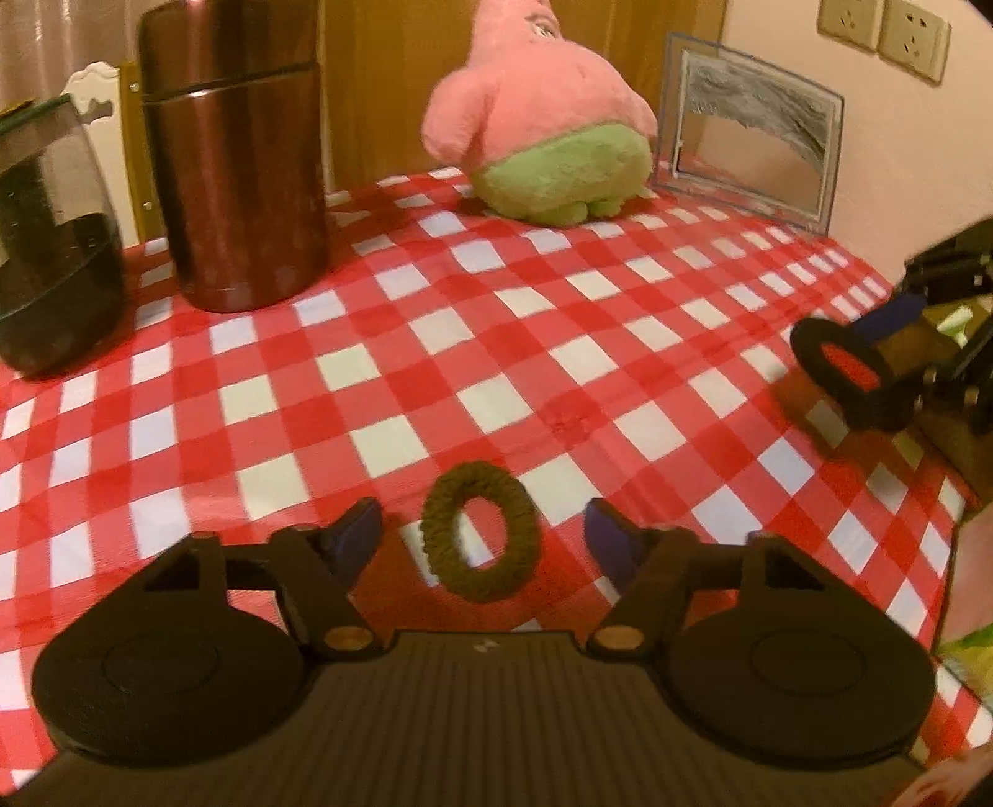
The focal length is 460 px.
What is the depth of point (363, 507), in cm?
13.1
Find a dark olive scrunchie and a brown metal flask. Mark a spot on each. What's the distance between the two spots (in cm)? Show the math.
Dark olive scrunchie: at (470, 480), depth ≈ 18.3 cm
Brown metal flask: at (229, 71), depth ≈ 16.5 cm
Offset across the image ≈ 23.3 cm
Depth offset = 18.3 − 16.5 = 1.8 cm
Total distance = √(offset across the image² + depth offset²) = √(23.3² + 1.8²) = 23.4 cm
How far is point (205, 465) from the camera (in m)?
0.179
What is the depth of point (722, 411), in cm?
21.9
